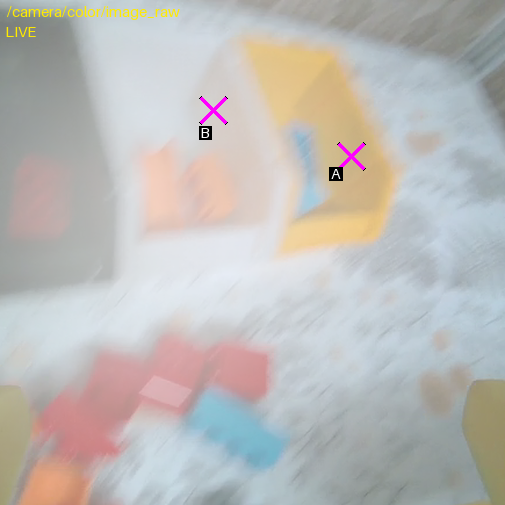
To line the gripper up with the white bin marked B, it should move 24 mm to the left and 4 mm up.
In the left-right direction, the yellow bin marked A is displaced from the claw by 99 mm to the right.
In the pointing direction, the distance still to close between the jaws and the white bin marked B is 309 mm.
